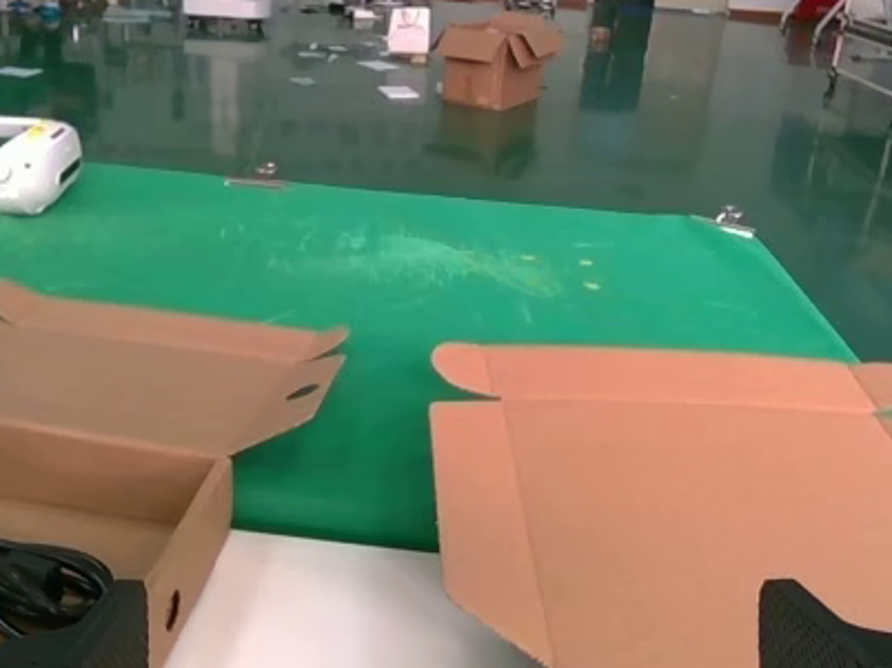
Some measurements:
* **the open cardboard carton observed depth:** 4.03m
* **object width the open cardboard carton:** 0.52m
